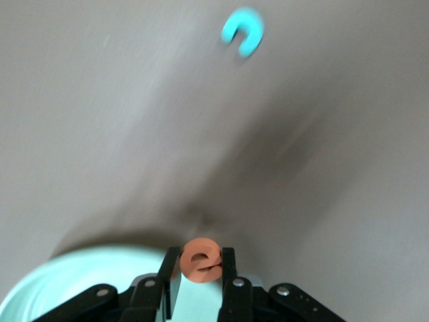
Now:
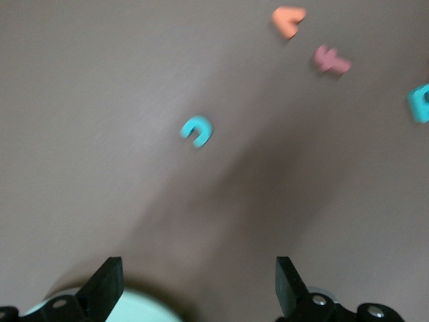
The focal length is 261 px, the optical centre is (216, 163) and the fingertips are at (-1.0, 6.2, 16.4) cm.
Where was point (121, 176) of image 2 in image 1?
[139, 98]
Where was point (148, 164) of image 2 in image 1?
[176, 82]
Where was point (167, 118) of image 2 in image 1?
[202, 12]
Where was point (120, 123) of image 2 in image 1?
[136, 20]
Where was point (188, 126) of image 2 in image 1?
[232, 24]
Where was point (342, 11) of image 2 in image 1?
out of view
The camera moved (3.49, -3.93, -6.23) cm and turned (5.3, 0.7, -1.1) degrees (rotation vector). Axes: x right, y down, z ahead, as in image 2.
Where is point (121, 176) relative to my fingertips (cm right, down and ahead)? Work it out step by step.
Match in image 1: (139, 98)
Lens distortion: small
Corrected for the turn = (139, 98) rotated by (-5.3, -0.7, 1.1) degrees = (138, 121)
Shift in y = 121 - 176 = -55 px
Pixels from centre = 121 - 163 = -42 px
Depth = (focal length * move down - pixels from centre * move ahead) / shift = (261 * (-3.93) - (-42) * (-6.23)) / (-55) = (-1025.73 - 261.66) / (-55) = -1287.39 / (-55) = 23.4 cm
Right of the camera = (x - centre x) * depth / focal length = (121 - 216) * 23.4 / 261 = -8.5 cm
Down from the camera = (y - centre y) * depth / focal length = (176 - 163) * 23.4 / 261 = 1.2 cm
From the fingertips = (right, down, depth) - fingertips = (-8.5, 1.2, 23.4) - (-1.0, 6.2, 16.4) = (-7.5, -5.0, 7.0) cm
Would the fingertips close on that exact spot? no
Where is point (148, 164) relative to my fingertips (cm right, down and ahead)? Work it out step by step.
Match in image 1: (176, 82)
Lens distortion: small
Corrected for the turn = (176, 82) rotated by (-5.3, -0.7, 1.1) degrees = (175, 107)
Shift in y = 107 - 164 = -57 px
Pixels from centre = 107 - 163 = -56 px
Depth = (focal length * move down - pixels from centre * move ahead) / shift = (261 * (-3.93) - (-56) * (-6.23)) / (-57) = (-1025.73 - 348.88) / (-57) = -1374.61 / (-57) = 24.1 cm
Right of the camera = (x - centre x) * depth / focal length = (148 - 216) * 24.1 / 261 = -6.3 cm
Down from the camera = (y - centre y) * depth / focal length = (164 - 163) * 24.1 / 261 = 0.1 cm
From the fingertips = (right, down, depth) - fingertips = (-6.3, 0.1, 24.1) - (-1.0, 6.2, 16.4) = (-5.3, -6.1, 7.7) cm
Would the fingertips close on that exact spot? no
